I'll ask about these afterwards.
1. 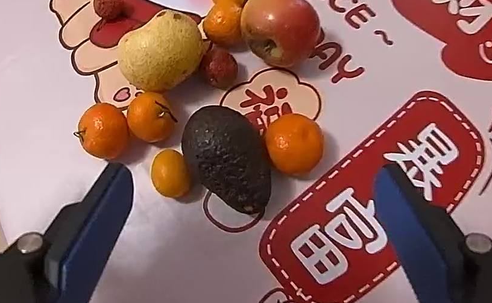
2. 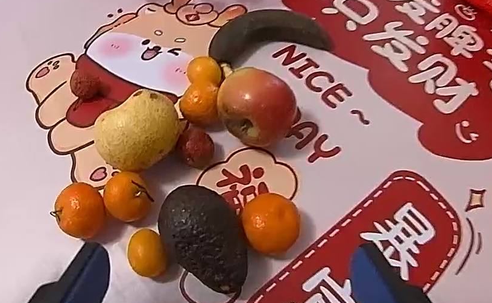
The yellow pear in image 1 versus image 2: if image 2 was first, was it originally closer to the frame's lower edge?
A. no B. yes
B
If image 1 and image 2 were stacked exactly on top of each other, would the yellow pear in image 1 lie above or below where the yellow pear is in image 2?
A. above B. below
A
